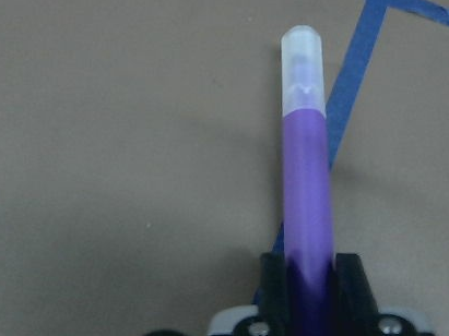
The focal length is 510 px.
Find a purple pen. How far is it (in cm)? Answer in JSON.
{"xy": [305, 140], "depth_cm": 17.6}
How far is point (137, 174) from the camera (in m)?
0.196
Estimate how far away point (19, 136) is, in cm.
19.8
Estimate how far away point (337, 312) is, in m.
0.148
